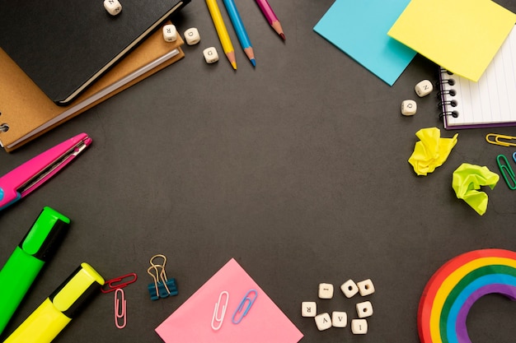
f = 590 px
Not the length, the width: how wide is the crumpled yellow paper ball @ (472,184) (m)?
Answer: 0.034 m
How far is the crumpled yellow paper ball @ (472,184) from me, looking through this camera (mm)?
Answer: 442 mm
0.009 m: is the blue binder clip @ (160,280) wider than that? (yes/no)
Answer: yes
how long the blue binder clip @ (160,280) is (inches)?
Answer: 1.2 in
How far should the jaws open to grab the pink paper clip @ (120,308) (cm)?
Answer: 0.8 cm
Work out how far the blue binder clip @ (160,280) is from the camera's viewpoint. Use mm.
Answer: 435 mm
